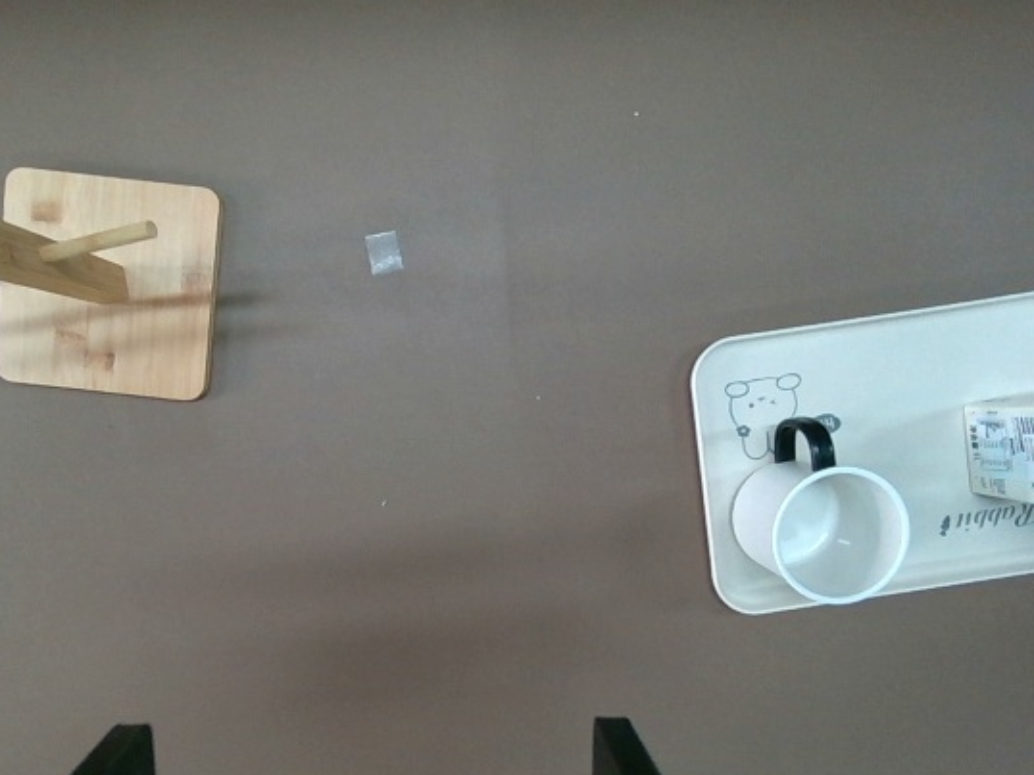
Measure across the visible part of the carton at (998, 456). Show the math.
True span ≈ 7.3 cm
Edge pixels: (998, 402), (998, 499)
Span in pixels = 499 - 402 = 97 px
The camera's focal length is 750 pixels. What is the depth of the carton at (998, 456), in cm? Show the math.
Distance from the camera = focal length · true span / span in pixels = 750 · 7.3 / 97 = 56.4 cm
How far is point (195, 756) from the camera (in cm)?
60.0
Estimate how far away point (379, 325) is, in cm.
56.8
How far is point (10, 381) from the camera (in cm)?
57.1
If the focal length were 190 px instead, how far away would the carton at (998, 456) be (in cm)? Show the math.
Distance from the camera = focal length · true span / span in pixels = 190 · 7.3 / 97 = 14.3 cm
